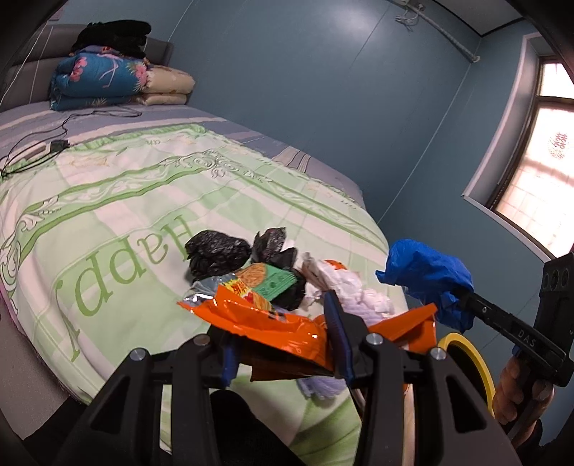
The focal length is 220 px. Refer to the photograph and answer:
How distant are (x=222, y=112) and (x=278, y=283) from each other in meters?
1.922

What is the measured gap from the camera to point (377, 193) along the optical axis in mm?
1701

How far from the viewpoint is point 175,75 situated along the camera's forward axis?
120.5 cm

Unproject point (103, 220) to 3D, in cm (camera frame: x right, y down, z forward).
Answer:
(-27.0, -3.4, 23.9)

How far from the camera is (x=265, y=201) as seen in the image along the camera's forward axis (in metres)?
0.533

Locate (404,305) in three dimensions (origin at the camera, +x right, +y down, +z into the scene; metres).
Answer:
(0.252, 0.132, 0.414)

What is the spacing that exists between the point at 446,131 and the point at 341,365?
1.855 metres

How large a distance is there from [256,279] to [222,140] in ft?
2.601

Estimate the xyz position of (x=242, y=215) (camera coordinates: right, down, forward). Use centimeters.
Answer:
(-9.1, -5.6, 44.0)

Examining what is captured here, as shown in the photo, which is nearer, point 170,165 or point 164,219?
point 164,219

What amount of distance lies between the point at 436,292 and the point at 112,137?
83.0 cm

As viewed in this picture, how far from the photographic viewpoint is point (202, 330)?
206 millimetres

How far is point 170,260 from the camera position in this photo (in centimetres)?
26.2

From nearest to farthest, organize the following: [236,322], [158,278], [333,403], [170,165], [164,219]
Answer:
[236,322] < [333,403] < [158,278] < [164,219] < [170,165]

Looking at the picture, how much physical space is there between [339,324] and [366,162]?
177.8 centimetres

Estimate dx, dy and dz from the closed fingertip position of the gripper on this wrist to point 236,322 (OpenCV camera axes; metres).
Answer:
(-0.019, -0.006, -0.054)

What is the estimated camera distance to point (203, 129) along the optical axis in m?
0.838

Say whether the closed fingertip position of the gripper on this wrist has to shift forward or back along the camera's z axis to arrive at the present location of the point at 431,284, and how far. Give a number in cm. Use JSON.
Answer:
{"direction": "forward", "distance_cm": 4.0}

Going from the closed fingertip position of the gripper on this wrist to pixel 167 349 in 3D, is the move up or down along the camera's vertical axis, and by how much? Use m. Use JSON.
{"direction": "down", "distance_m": 0.067}

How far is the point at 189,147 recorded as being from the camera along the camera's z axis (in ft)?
2.016

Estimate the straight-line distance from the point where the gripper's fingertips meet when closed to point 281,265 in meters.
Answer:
0.123

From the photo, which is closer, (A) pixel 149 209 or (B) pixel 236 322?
(B) pixel 236 322

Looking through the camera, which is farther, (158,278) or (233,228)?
(233,228)

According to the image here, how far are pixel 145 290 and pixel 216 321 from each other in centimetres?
19.1

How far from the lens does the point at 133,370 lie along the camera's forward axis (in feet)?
0.170

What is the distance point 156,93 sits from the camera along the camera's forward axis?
1136 millimetres

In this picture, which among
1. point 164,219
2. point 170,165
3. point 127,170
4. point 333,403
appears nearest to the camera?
point 333,403
